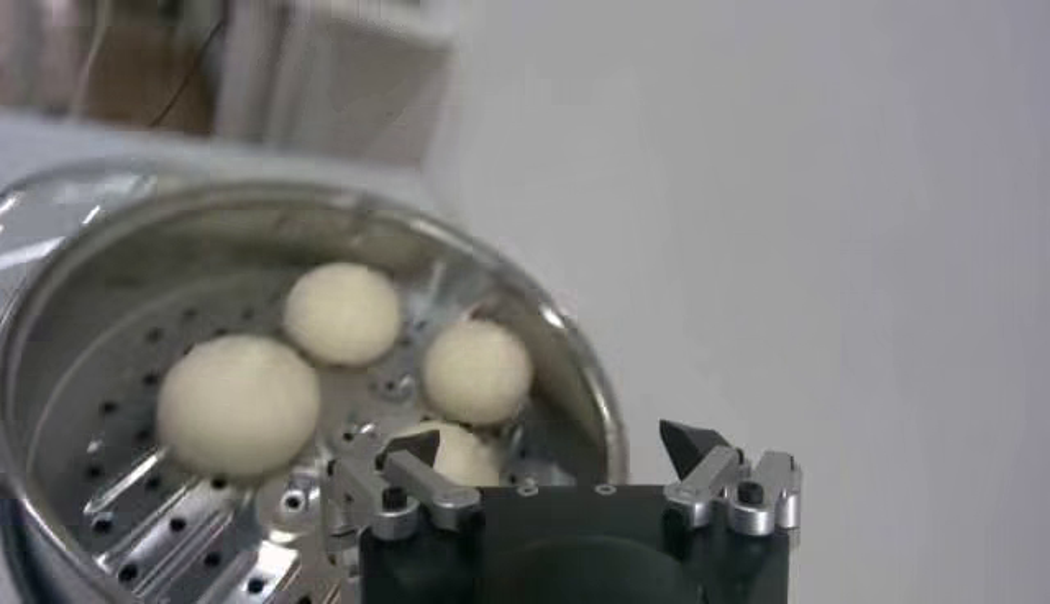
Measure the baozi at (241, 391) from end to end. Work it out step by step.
True span: about 7.1 cm
Endpoints: (226, 474), (252, 335)
Span in the image = sqrt((252 - 226)^2 + (474 - 335)^2) = 141 px
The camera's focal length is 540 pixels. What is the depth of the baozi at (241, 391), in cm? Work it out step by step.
Depth = focal length * true span / span in the image = 540 * 7.1 / 141 = 27.2 cm
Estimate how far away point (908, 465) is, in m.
0.420
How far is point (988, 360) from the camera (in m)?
0.391
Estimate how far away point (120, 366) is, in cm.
29.3
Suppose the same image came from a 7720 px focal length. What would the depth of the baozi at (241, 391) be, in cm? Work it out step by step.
Depth = focal length * true span / span in the image = 7720 * 7.1 / 141 = 388.7 cm
